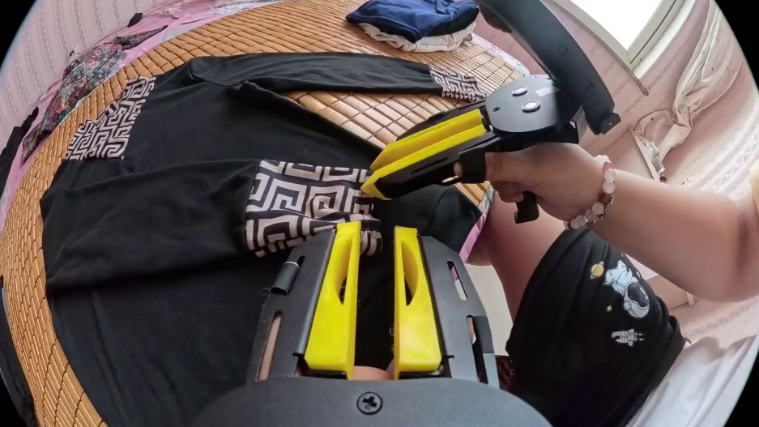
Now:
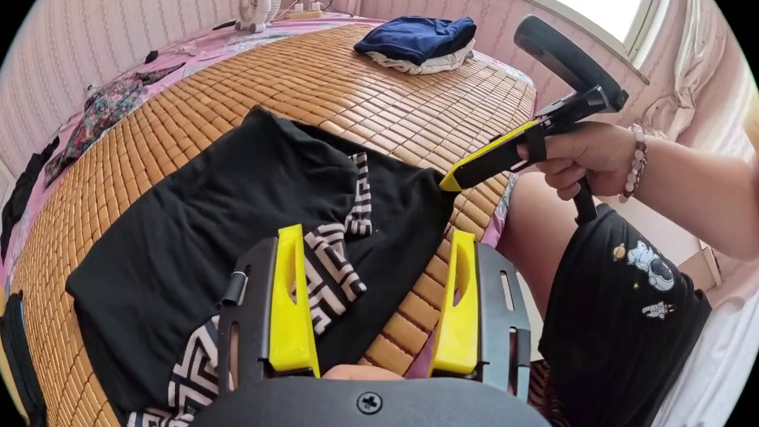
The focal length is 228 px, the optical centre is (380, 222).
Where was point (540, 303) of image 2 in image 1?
[512, 304]
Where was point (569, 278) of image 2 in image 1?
[545, 285]
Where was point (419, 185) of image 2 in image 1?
moved
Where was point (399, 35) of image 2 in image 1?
[396, 9]
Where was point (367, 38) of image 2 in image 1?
[361, 9]
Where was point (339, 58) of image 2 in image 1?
[329, 27]
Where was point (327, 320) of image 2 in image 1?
hidden
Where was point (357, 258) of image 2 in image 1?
hidden
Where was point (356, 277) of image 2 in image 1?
moved
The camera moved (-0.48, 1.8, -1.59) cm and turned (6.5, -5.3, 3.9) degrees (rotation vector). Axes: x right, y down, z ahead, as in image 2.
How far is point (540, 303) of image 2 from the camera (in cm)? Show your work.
In image 1: (512, 304)
Lens distortion: too large to triangulate
Estimated depth ~ 26.7 cm
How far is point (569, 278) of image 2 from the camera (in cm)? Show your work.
In image 1: (545, 285)
Lens distortion: too large to triangulate
Estimated depth ~ 20.6 cm
